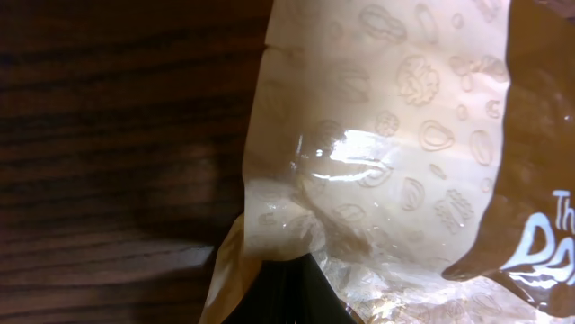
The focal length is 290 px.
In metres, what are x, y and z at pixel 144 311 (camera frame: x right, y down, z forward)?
(-0.049, 0.050, 0.097)

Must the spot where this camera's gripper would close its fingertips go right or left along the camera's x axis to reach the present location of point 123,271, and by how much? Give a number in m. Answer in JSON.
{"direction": "left", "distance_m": 0.049}

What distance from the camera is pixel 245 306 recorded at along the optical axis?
0.060 meters

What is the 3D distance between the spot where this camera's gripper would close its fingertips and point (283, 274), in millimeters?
18

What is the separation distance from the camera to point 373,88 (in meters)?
0.073

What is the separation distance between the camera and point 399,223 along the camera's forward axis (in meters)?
0.089

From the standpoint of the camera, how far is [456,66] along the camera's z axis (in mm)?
76

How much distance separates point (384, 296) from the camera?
4.06 inches

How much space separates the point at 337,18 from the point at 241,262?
70 millimetres

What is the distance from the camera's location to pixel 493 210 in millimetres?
98

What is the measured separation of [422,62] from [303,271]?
6.1 centimetres

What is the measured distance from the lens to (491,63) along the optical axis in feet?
0.258

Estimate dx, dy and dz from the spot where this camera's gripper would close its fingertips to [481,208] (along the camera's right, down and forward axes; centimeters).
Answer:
(6.4, -1.9, 0.1)

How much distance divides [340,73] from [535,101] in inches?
2.51

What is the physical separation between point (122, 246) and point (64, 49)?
5.3 centimetres

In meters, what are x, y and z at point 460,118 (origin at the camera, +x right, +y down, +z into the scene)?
(0.048, -0.012, 0.081)

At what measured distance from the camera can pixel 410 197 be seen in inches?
3.40

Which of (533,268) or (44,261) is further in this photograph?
(533,268)

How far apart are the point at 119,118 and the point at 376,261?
0.279ft

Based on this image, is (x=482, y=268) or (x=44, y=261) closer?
(x=44, y=261)

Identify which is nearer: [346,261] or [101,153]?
[101,153]

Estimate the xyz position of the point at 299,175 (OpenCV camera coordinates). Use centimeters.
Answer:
(0.3, 0.4, 7.8)

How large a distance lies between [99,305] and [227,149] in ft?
0.218

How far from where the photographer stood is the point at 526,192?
99mm
